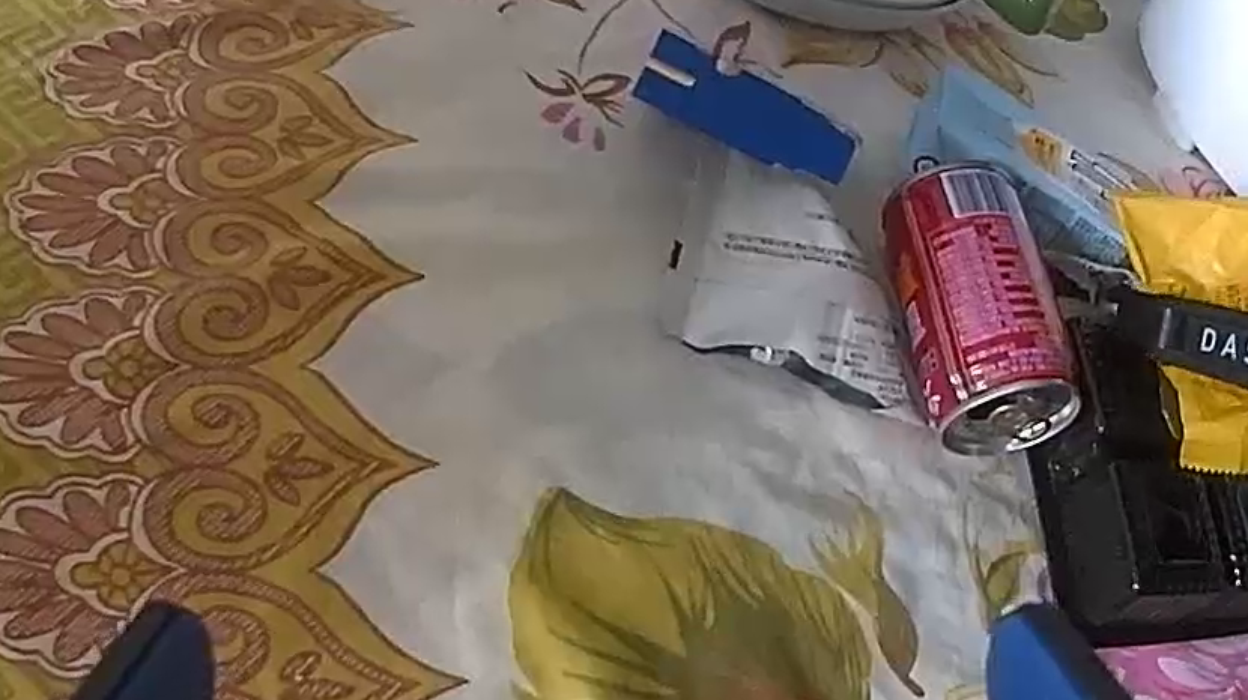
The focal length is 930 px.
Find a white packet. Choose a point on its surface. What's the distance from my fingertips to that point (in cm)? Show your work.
Where the fingertips would meet: pixel (596, 595), depth ~ 13.1 cm
White packet: pixel (767, 280), depth ~ 28.3 cm
Ahead = object depth - fingertip depth = 28.3 - 13.1 = 15.2 cm
Right of the fingertips ~ 5.3 cm
Down from the fingertips ~ -5.8 cm
Distance = sqrt(ahead**2 + right**2 + down**2) = sqrt(15.2**2 + 5.3**2 + (-5.8)**2) = 17.1 cm
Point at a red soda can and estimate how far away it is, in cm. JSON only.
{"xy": [976, 293], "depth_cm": 26.5}
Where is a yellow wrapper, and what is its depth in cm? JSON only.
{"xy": [1209, 251], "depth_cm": 28.0}
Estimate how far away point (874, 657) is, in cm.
24.6
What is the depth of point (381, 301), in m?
0.266
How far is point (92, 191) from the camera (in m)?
0.260
